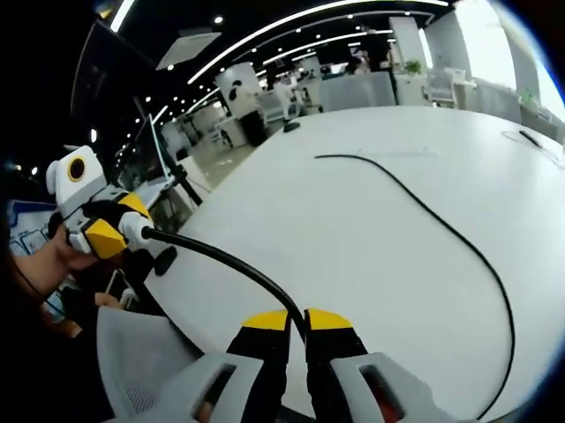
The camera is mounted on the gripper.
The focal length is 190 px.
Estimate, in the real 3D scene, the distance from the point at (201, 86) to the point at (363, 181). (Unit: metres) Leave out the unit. 6.361
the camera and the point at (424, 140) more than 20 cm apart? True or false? true
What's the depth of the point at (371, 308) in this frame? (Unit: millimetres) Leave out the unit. 204
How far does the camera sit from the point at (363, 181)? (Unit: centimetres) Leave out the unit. 39.6
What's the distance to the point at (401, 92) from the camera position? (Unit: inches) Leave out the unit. 86.5
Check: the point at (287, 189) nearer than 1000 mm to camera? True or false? true
